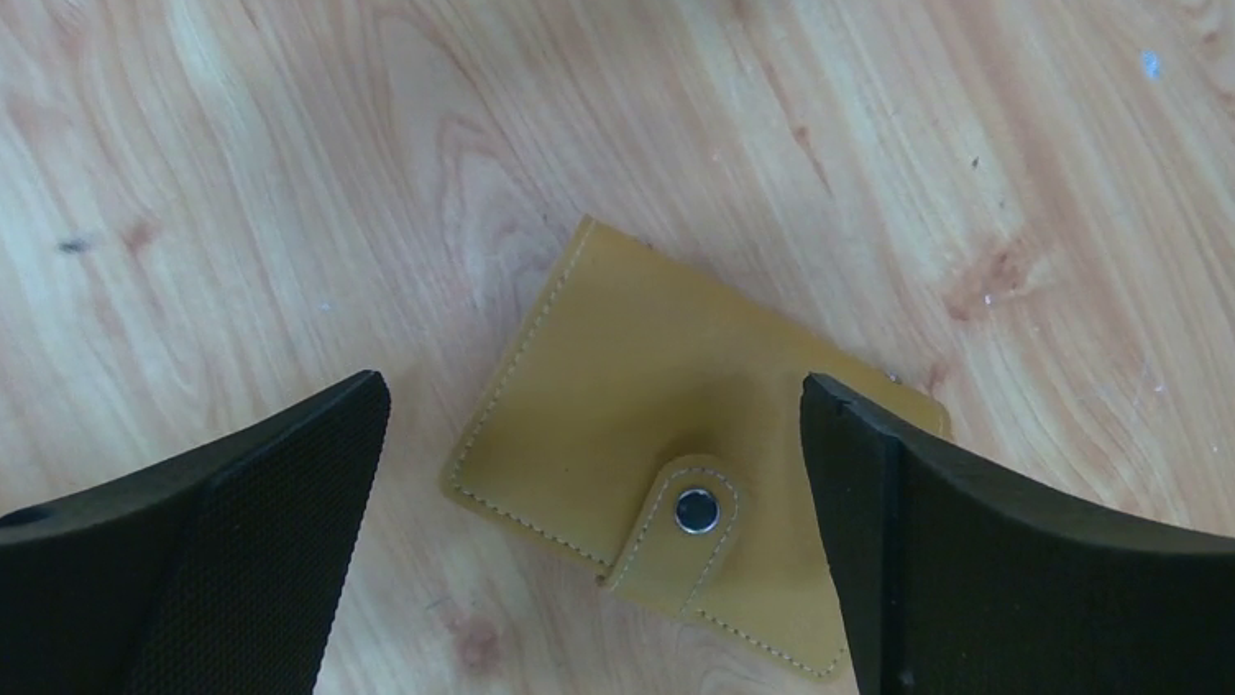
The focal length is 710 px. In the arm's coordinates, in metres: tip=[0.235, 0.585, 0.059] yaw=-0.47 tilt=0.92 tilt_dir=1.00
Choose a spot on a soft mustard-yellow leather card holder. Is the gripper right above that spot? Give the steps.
Soft mustard-yellow leather card holder: at (629, 449)
Going straight down, the gripper lands at: (590, 386)
Gap right in the picture ≈ 0.009 m
Gap up in the picture ≈ -0.013 m
Picture right, in the arm's axes = (cos(yaw), sin(yaw)) = (cos(-0.47), sin(-0.47)) = (0.892, -0.453)
Picture up, in the arm's axes = (-sin(yaw), cos(yaw)) = (0.453, 0.892)
Move = gap right · picture right + gap up · picture up = 0.009 · (0.892, -0.453) + (-0.013) · (0.453, 0.892) = (0.002, -0.016) m
Goal = tip + move = (0.235, 0.585) + (0.002, -0.016) = (0.237, 0.569) m
Distance to move = √(0.002² + (-0.016)²) = 0.016 m
Lined up (within 0.02 m)? 0.016 < 0.02, so yes
